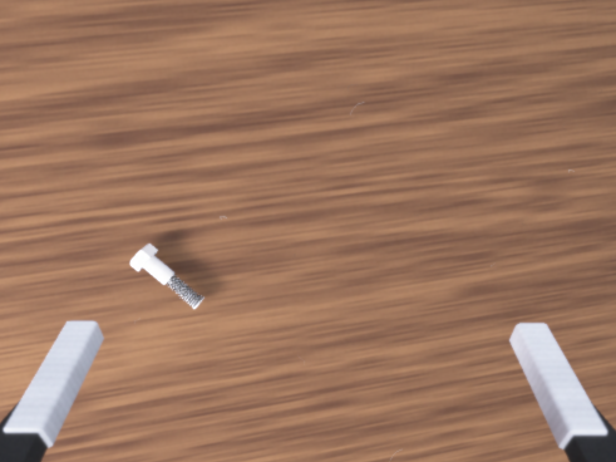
the depth at the bolt at pixel <164, 274>, in centimetres?
Answer:
Roughly 21.3 cm
How far does the bolt at pixel <164, 274> sit from the point at <520, 111>, in centimetres?
Answer:
Roughly 21.0 cm
Judge whether the point at <79, 224> lies more than 50 cm away from the camera. True or false?
Answer:
False
